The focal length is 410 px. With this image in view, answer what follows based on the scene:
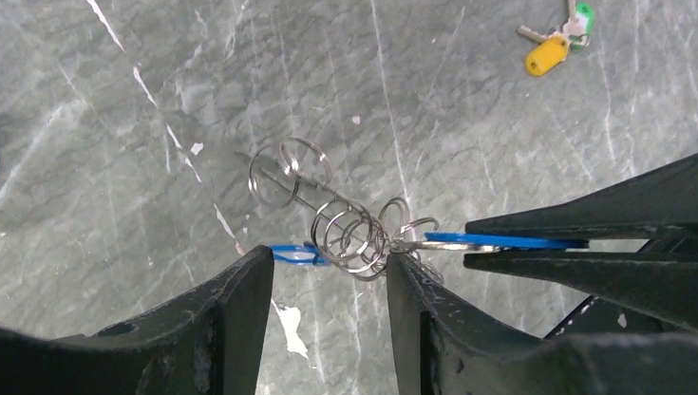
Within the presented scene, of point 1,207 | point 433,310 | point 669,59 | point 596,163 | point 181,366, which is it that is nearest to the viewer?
point 181,366

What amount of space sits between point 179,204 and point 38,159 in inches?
3.17

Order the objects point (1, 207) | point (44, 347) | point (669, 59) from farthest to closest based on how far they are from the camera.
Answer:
point (669, 59) → point (1, 207) → point (44, 347)

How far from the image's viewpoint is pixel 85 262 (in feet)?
0.763

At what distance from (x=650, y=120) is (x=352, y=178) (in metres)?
0.316

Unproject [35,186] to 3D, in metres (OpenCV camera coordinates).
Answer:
(-0.178, -0.006, 0.230)

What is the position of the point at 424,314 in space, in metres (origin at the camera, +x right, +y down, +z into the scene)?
(0.016, 0.024, 0.085)

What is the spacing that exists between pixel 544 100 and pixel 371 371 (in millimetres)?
269

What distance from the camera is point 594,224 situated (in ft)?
0.341

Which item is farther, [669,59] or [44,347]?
[669,59]

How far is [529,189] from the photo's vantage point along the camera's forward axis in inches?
13.40

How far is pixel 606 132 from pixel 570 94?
0.166ft

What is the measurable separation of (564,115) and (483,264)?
289 millimetres

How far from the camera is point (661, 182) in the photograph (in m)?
0.092

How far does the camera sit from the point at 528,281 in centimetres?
32.8

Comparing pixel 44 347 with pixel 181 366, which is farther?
pixel 181 366

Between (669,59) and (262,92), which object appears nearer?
(262,92)

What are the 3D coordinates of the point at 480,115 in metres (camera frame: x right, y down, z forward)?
(0.106, -0.067, 0.334)

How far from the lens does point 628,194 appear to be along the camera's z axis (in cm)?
9.8

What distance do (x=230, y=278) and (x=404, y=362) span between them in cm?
5.0

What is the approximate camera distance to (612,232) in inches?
4.00

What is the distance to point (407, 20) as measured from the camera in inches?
12.77

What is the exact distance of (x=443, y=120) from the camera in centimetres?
32.3
